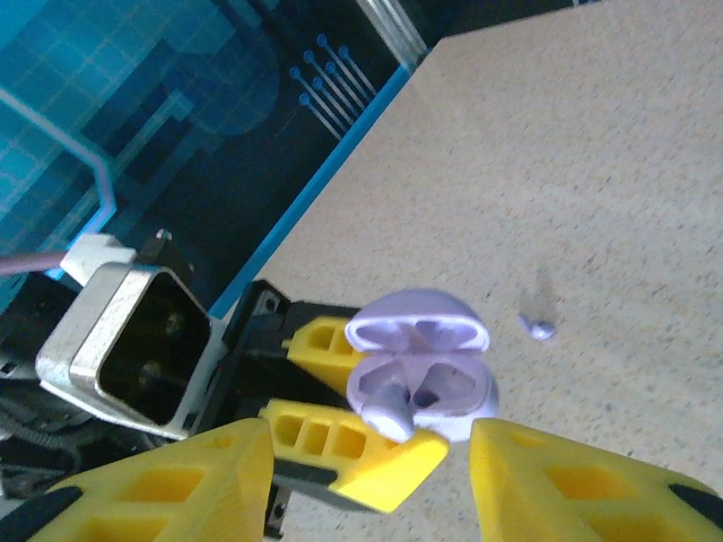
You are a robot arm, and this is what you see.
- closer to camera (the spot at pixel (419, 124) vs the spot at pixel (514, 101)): spot at pixel (514, 101)
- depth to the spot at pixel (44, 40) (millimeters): 549
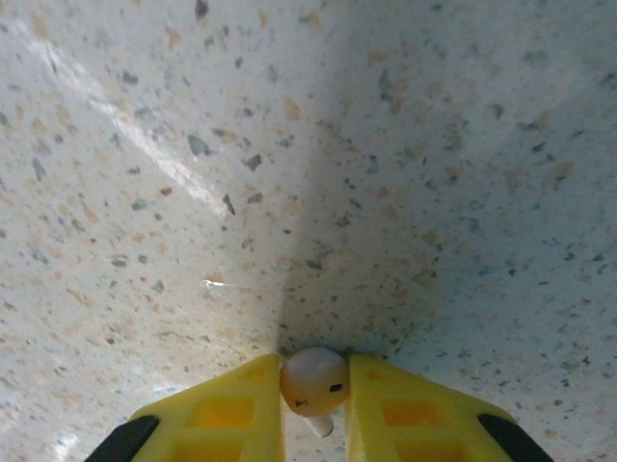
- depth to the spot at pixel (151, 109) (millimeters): 63
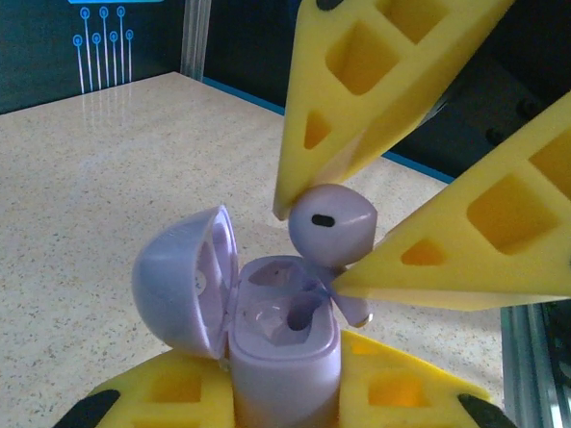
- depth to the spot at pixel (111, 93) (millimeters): 658
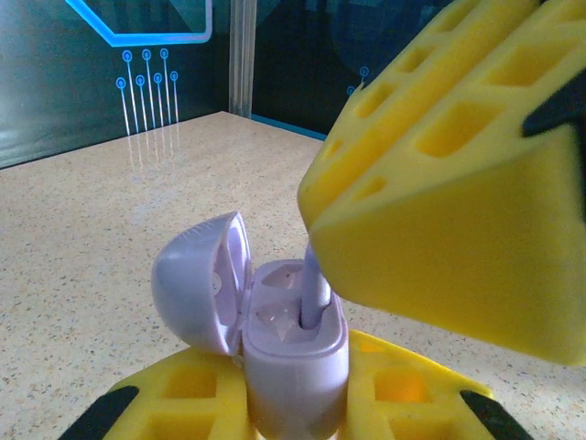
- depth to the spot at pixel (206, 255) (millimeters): 61
